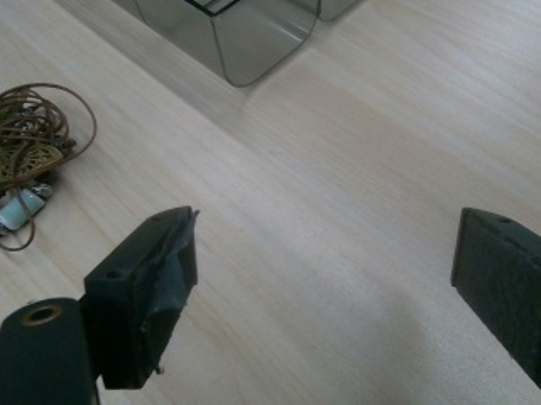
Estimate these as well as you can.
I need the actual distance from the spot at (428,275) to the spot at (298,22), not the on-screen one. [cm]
13.6 cm
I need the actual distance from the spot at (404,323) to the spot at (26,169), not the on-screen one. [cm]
15.0 cm
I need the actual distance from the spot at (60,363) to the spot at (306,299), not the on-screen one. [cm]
9.0 cm
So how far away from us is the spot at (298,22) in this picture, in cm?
18.4 cm
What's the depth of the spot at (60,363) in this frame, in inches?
2.0 in
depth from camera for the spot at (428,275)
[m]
0.131 m
